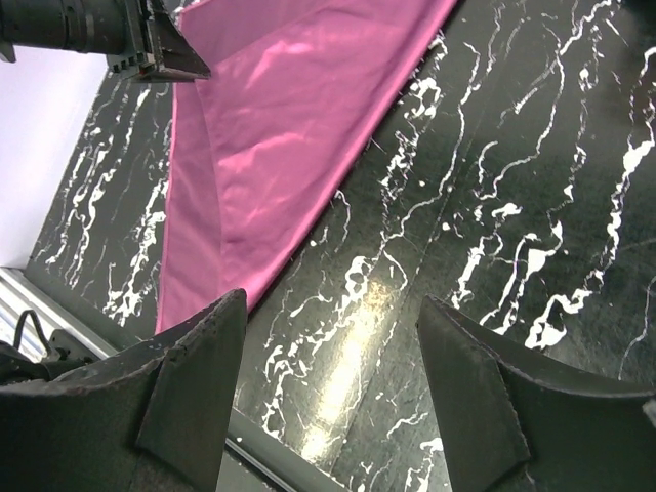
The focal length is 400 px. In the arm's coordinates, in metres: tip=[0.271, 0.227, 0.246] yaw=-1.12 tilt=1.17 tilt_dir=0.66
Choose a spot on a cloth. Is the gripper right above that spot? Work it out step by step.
Cloth: pixel (272, 132)
Where the gripper would land: (444, 330)
Error right in the image ~ -0.179 m
Error up in the image ~ 0.231 m
Image right, in the arm's axes = (cos(yaw), sin(yaw)) = (cos(-1.12), sin(-1.12)) = (0.436, -0.900)
Image up, in the arm's axes = (-sin(yaw), cos(yaw)) = (0.900, 0.436)
Move = error right * image right + error up * image up = -0.179 * (0.436, -0.900) + 0.231 * (0.900, 0.436) = (0.130, 0.262) m
New position = tip + move = (0.271, 0.227) + (0.130, 0.262) = (0.401, 0.489) m
Distance to move = sqrt(0.130**2 + 0.262**2) = 0.292 m
Lined up (within 0.02 m)? 0.292 >= 0.02, so no
